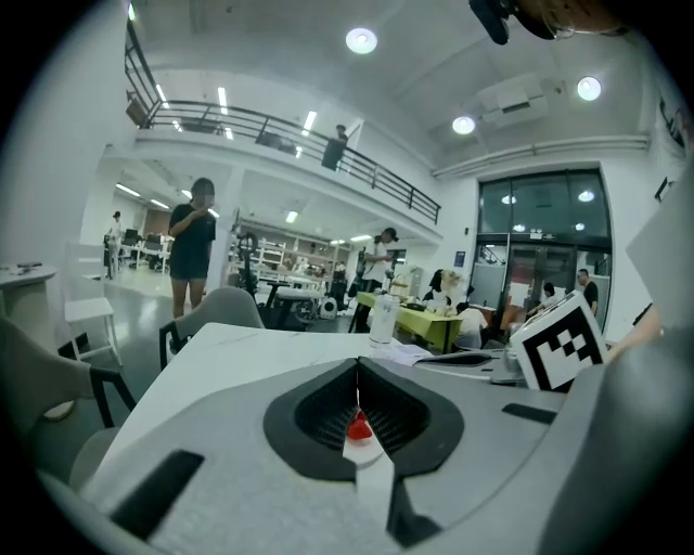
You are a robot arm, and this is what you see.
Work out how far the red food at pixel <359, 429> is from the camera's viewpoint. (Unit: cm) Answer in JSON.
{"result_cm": 21.5}

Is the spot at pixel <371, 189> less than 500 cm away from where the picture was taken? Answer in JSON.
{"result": true}

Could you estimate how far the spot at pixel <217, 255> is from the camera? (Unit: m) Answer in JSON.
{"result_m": 2.215}

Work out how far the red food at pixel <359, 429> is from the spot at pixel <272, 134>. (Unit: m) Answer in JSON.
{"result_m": 4.077}

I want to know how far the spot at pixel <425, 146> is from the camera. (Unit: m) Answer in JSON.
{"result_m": 4.053}

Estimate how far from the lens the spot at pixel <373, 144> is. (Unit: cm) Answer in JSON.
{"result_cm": 350.2}

